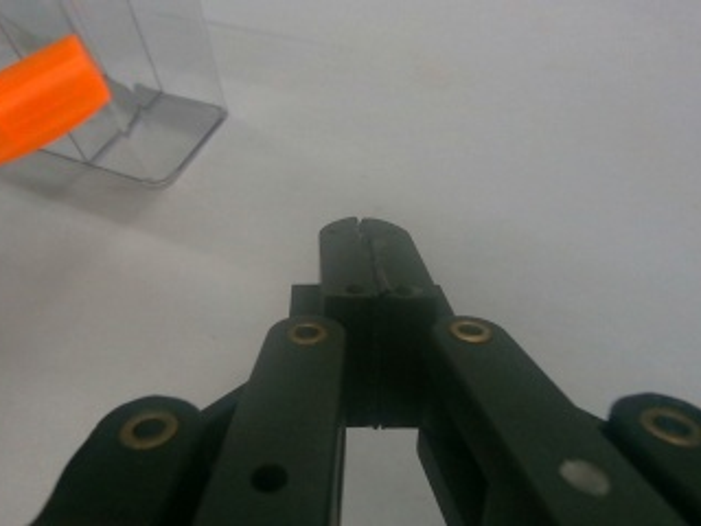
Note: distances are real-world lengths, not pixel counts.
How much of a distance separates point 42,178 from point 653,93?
0.291 meters

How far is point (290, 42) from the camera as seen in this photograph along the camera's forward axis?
269 millimetres

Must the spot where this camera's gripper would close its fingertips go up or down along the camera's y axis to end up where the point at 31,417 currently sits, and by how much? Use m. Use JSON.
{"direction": "down", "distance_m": 0.043}

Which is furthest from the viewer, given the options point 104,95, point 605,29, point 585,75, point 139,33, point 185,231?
point 605,29

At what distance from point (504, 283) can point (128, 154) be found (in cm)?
15.6

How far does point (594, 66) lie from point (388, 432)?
0.217 m

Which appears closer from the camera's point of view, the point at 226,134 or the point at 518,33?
the point at 226,134

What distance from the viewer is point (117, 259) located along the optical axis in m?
0.183

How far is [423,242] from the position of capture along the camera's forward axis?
0.186 metres

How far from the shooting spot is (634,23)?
271 mm

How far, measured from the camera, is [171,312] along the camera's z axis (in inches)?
6.65

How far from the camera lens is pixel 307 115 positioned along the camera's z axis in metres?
0.231

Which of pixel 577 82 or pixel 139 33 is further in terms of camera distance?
pixel 577 82

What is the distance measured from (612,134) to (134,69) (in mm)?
203

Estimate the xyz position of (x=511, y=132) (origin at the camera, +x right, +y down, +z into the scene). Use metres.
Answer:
(0.073, -0.060, 0.222)

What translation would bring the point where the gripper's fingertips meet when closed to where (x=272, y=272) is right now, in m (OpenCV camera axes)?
(-0.032, -0.003, 0.065)

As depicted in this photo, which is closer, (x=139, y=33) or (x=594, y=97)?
(x=139, y=33)

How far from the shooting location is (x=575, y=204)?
7.70 inches

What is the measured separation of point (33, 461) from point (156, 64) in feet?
0.470

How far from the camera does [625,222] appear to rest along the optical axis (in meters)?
0.190

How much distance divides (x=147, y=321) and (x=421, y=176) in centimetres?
12.4

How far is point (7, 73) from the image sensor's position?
0.116 meters

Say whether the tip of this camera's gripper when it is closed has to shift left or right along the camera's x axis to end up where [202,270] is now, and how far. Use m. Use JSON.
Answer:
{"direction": "left", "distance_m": 0.059}

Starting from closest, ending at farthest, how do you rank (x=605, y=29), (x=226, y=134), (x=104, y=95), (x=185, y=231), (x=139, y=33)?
(x=104, y=95)
(x=139, y=33)
(x=185, y=231)
(x=226, y=134)
(x=605, y=29)

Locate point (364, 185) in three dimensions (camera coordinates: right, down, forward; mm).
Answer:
(6, -33, 204)

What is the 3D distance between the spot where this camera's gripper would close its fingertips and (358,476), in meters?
0.060

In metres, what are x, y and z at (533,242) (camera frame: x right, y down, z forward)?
(0.069, -0.008, 0.185)
